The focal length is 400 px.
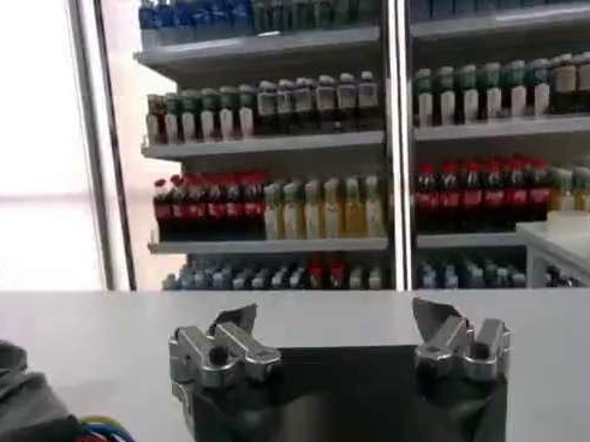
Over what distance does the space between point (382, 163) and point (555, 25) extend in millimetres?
757

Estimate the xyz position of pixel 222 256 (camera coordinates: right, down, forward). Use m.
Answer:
(-0.300, 0.150, 1.703)

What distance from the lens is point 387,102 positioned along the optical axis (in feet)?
3.824

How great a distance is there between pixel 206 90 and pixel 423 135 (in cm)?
80.6

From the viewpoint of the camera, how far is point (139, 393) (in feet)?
1.274

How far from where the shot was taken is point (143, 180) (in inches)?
87.84

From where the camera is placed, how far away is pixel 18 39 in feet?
7.471

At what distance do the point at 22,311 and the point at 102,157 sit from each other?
181.6 cm

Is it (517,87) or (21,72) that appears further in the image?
(21,72)

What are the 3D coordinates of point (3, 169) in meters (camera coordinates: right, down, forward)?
(-1.692, -0.295, 2.442)

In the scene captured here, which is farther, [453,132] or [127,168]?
[127,168]

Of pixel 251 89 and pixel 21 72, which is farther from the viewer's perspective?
pixel 21 72

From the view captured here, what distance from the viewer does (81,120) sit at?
2.263 meters

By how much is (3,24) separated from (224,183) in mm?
1772

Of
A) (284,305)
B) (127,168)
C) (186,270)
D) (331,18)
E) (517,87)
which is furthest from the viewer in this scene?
(127,168)

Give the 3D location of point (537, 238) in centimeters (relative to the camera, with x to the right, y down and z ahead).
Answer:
(60.3, 4.3, 93.8)

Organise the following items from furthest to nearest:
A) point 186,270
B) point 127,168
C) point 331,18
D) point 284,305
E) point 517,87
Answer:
point 127,168, point 186,270, point 331,18, point 517,87, point 284,305

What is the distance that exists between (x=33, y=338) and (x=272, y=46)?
117.8cm

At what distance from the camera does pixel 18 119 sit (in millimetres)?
2363

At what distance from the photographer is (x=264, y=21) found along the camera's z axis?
143.9 cm

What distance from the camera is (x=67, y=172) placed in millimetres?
2347

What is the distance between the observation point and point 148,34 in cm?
157.1

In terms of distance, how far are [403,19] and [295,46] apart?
0.394 m
